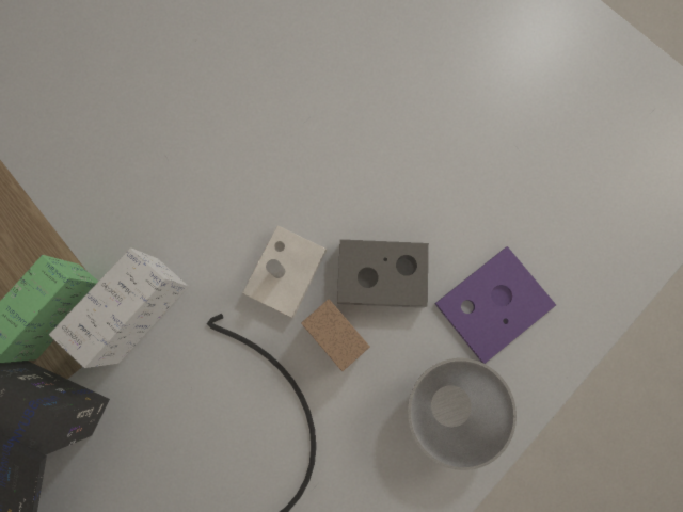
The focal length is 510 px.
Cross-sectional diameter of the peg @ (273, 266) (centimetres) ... 1.5
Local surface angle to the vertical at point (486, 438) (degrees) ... 32
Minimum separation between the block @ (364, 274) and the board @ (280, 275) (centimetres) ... 1.5
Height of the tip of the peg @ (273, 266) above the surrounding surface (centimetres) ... 4.4
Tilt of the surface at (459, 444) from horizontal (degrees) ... 52
